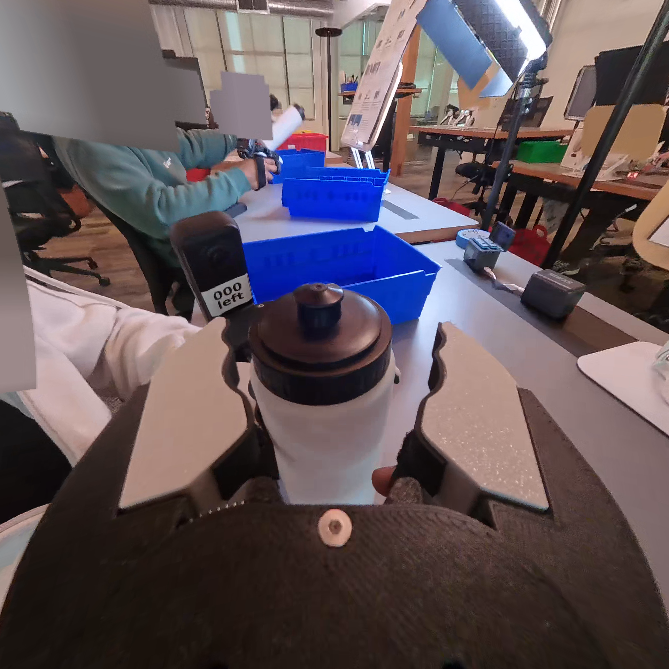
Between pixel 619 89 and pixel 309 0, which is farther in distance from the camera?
pixel 309 0

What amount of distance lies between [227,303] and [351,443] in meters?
0.163

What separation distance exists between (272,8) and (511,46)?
21.855ft

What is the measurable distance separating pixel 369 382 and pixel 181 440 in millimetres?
70

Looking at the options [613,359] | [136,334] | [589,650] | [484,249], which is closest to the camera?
[589,650]

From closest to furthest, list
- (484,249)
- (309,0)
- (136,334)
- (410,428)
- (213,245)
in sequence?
(213,245) → (410,428) → (136,334) → (484,249) → (309,0)

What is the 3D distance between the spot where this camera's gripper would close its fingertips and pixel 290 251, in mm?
411

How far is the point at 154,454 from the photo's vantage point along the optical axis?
0.066m

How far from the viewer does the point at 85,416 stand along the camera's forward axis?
23.3 cm

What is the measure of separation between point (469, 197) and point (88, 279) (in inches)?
151.59

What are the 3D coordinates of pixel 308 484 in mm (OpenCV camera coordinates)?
(-14, 82, 154)

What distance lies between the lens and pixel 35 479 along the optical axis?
199 mm

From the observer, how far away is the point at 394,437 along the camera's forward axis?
1.054ft

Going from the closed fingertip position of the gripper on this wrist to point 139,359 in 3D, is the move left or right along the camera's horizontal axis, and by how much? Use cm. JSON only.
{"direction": "left", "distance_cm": 22.7}

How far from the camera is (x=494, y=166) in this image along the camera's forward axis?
1.907m

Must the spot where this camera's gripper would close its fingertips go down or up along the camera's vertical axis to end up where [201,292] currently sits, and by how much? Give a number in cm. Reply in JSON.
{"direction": "up", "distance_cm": 2.4}

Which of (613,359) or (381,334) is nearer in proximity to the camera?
(381,334)

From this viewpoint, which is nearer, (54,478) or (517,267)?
(54,478)

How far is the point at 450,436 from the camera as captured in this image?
7.1 cm

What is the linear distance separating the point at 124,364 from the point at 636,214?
6.634 ft

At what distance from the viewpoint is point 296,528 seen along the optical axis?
5.0 centimetres

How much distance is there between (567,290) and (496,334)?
5.34 inches

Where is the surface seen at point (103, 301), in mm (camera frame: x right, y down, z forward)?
(-311, -44, 378)

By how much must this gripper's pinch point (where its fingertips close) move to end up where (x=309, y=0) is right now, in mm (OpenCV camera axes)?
(-418, -5621, 4586)

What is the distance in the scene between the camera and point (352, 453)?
0.139 metres

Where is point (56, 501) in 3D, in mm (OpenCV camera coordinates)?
(-56, 34, 57)

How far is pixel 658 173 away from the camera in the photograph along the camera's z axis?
1.472 metres
